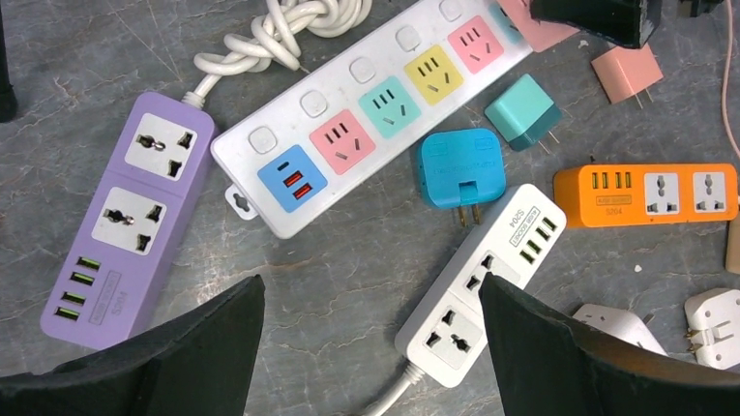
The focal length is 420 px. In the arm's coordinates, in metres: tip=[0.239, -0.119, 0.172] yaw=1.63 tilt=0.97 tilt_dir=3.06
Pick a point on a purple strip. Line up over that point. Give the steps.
Purple strip: at (127, 213)
Spot straight below the gripper: (329, 275)
Gap right in the image ≈ -0.126 m
Gap up in the image ≈ 0.039 m
Image right, in the arm's axes = (cos(yaw), sin(yaw)) = (cos(1.63), sin(1.63)) = (-0.059, 0.998)
Image up, in the arm's axes = (-sin(yaw), cos(yaw)) = (-0.998, -0.059)
Move = gap right × image right + gap up × image up = -0.126 × (-0.059, 0.998) + 0.039 × (-0.998, -0.059) = (-0.031, -0.128) m
New position = tip + move = (0.239, -0.119) + (-0.031, -0.128) = (0.208, -0.247) m
Distance to move = √((-0.031)² + (-0.128)²) = 0.132 m
Lined up before moving (within 0.02 m)? 0.132 ≥ 0.02, so no
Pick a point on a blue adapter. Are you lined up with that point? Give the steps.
Blue adapter: at (460, 166)
Spot straight below the gripper: (329, 275)
Gap right in the image ≈ 0.096 m
Gap up in the image ≈ 0.080 m
Image right, in the arm's axes = (cos(yaw), sin(yaw)) = (cos(1.63), sin(1.63)) = (-0.059, 0.998)
Image up, in the arm's axes = (-sin(yaw), cos(yaw)) = (-0.998, -0.059)
Move = gap right × image right + gap up × image up = 0.096 × (-0.059, 0.998) + 0.080 × (-0.998, -0.059) = (-0.086, 0.091) m
New position = tip + move = (0.239, -0.119) + (-0.086, 0.091) = (0.153, -0.028) m
Distance to move = √((-0.086)² + 0.091²) = 0.125 m
Lined up (within 0.02 m)? 0.125 ≥ 0.02, so no
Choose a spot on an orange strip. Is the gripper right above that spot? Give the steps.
Orange strip: at (644, 193)
Spot straight below the gripper: (329, 275)
Gap right in the image ≈ 0.247 m
Gap up in the image ≈ 0.063 m
Image right, in the arm's axes = (cos(yaw), sin(yaw)) = (cos(1.63), sin(1.63)) = (-0.059, 0.998)
Image up, in the arm's axes = (-sin(yaw), cos(yaw)) = (-0.998, -0.059)
Move = gap right × image right + gap up × image up = 0.247 × (-0.059, 0.998) + 0.063 × (-0.998, -0.059) = (-0.077, 0.243) m
New position = tip + move = (0.239, -0.119) + (-0.077, 0.243) = (0.162, 0.124) m
Distance to move = √((-0.077)² + 0.243²) = 0.255 m
Lined up (within 0.02 m)? 0.255 ≥ 0.02, so no
